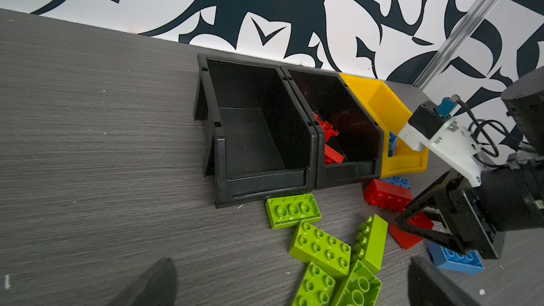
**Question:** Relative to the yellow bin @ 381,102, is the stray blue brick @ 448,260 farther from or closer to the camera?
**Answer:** closer

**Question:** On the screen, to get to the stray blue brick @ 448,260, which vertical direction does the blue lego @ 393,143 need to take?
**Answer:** down

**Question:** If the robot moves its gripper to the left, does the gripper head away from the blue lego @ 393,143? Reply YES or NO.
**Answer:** YES

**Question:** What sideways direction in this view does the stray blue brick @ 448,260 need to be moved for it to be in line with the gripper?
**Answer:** left

